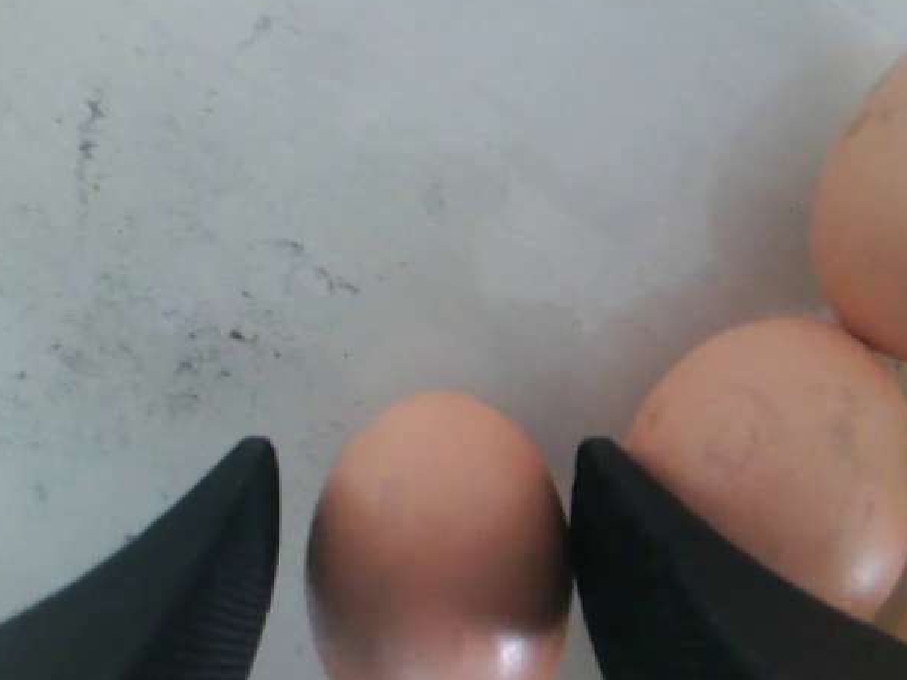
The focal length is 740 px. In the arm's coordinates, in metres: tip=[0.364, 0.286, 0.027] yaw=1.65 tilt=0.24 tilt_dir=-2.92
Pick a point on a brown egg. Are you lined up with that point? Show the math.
Brown egg: pixel (441, 580)
Spot straight below the gripper: (433, 489)
Error right in the picture ~ 0.002 m
Error up in the picture ~ -0.004 m
Picture right, in the arm's axes = (cos(yaw), sin(yaw)) = (cos(1.65), sin(1.65)) = (-0.079, 0.997)
Picture up, in the arm's axes = (-sin(yaw), cos(yaw)) = (-0.997, -0.079)
Move = error right * picture right + error up * picture up = 0.002 * (-0.079, 0.997) + (-0.004) * (-0.997, -0.079) = (0.004, 0.002) m
Target = tip + move = (0.364, 0.286) + (0.004, 0.002) = (0.368, 0.288) m
Distance to move = sqrt(0.004**2 + 0.002**2) = 0.004 m
Lined up (within 0.02 m)? 0.004 < 0.02, so yes
